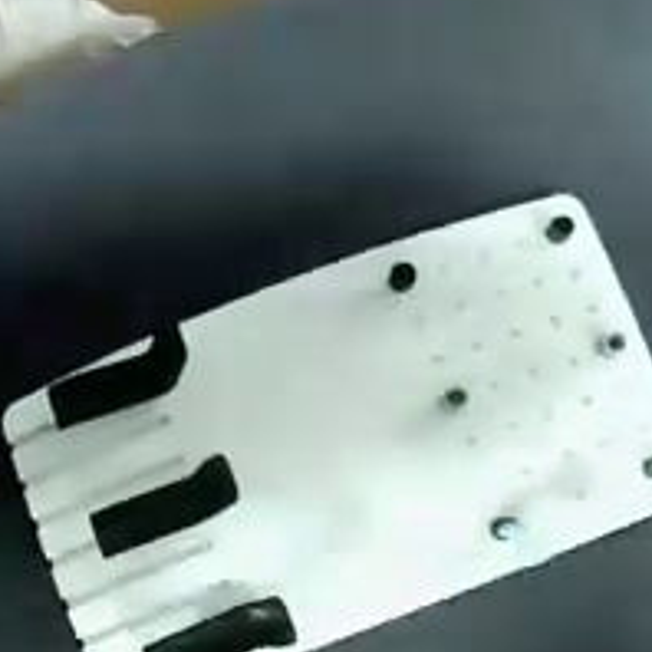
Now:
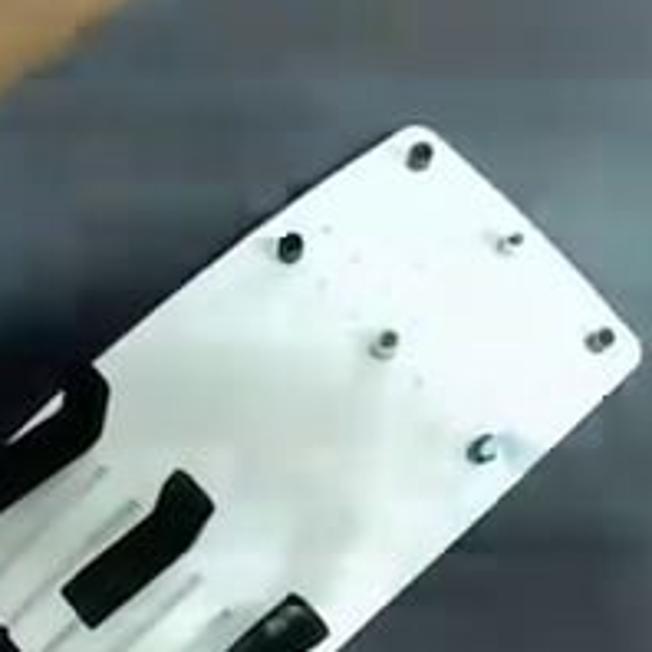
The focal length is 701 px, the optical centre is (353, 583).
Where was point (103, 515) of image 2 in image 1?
[149, 462]
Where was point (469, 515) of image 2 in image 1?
[466, 582]
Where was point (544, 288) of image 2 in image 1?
[627, 398]
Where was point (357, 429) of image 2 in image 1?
[397, 468]
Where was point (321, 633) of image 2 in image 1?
[289, 637]
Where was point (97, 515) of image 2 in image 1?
[143, 459]
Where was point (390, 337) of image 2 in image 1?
[459, 394]
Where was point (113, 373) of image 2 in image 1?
[193, 342]
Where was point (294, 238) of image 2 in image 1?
[409, 269]
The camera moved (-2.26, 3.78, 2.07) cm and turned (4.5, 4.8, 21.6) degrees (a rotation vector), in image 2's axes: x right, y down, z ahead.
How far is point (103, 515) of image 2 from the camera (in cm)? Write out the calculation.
Same point in image 1: (149, 462)
Lens distortion: too large to triangulate
Depth by eye ~ 27.2 cm
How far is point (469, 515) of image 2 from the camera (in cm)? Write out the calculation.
Same point in image 1: (466, 582)
Lens distortion: small
With the camera's turn undone = (466, 582) rotated by (-4.5, -4.8, -21.6) degrees = (410, 605)
Shift in y = 605 - 515 = 90 px
Pixels from centre = 605 - 583 = 22 px
Depth = (focal length * move down - pixels from centre * move ahead) / shift = (701 * 3.78 - 22 * 2.07) / 90 = (2649.78 - 45.54) / 90 = 2604.24 / 90 = 28.9 cm
